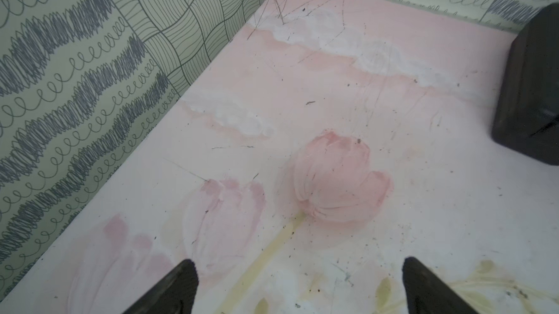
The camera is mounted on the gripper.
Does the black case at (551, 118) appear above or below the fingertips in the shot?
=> above
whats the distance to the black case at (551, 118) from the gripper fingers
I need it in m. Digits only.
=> 0.271
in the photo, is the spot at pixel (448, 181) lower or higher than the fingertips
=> higher
